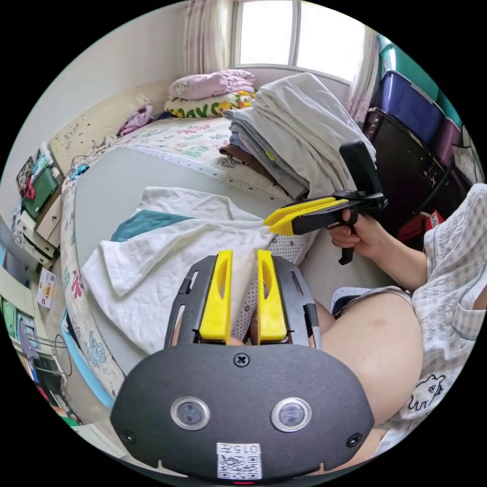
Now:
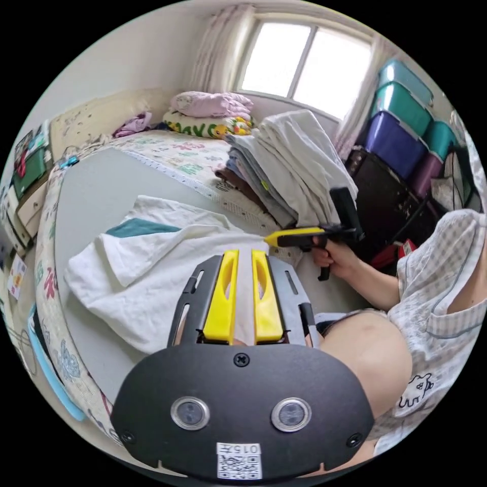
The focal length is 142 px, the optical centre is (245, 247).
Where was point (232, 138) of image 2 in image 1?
[230, 113]
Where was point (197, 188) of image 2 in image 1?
[201, 169]
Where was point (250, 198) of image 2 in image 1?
[258, 171]
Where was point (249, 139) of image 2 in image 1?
[247, 111]
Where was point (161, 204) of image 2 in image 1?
[167, 192]
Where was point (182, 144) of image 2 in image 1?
[187, 128]
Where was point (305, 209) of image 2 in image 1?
[317, 176]
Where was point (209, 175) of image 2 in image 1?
[215, 154]
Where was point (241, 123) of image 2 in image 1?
[245, 96]
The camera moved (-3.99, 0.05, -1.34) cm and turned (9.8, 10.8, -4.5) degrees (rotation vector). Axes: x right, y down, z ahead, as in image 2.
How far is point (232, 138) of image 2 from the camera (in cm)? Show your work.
Match in image 1: (230, 113)
Lens distortion: too large to triangulate
Estimated depth: about 39.0 cm
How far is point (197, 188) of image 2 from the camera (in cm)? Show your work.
Match in image 1: (201, 169)
Lens distortion: too large to triangulate
Estimated depth: about 42.8 cm
